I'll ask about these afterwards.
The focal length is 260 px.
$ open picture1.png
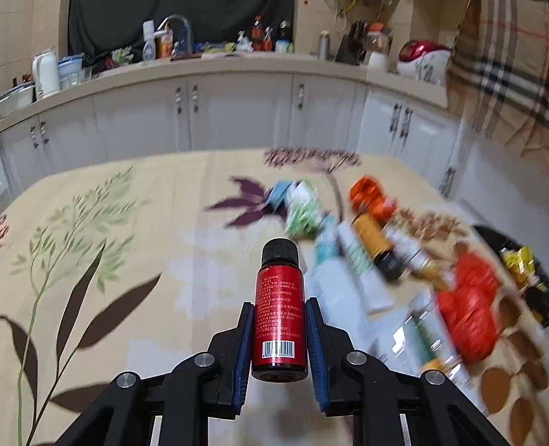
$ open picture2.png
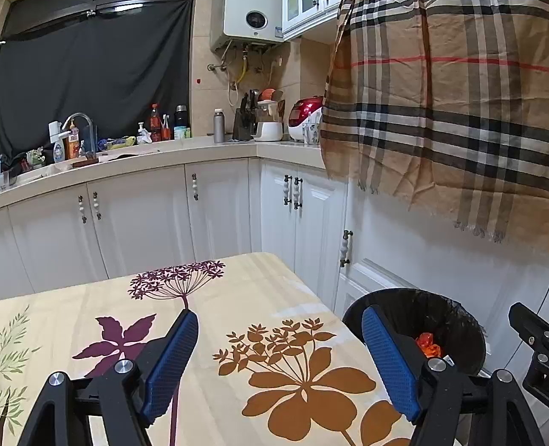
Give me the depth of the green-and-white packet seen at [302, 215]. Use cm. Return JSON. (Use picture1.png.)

{"estimate_cm": 24.5}

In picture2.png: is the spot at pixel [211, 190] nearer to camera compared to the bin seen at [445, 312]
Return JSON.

{"estimate": false}

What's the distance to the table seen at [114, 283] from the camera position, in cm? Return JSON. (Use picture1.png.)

{"estimate_cm": 19.2}

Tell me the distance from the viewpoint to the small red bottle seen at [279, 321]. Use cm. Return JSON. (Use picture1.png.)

{"estimate_cm": 10.0}

